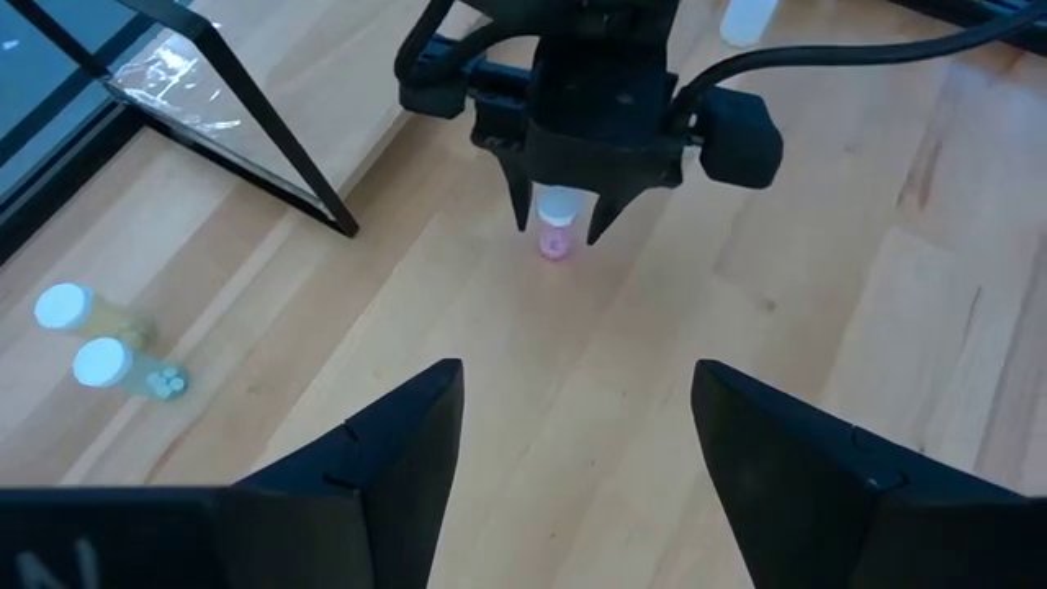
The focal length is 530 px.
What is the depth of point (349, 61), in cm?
37.2
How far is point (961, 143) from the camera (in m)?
0.39
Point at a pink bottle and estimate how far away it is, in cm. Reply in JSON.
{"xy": [550, 231], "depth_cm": 33.5}
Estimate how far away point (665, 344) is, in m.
0.34
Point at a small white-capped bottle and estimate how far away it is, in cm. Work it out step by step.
Position in the image: (110, 365)
Opposite edges: (76, 358), (187, 377)
Apparent size = √((187 - 76)² + (377 - 358)²) = 113 px
True size ≈ 6.3 cm
Depth = focal length × true size / apparent size = 530 × 6.3 / 113 = 29.5 cm
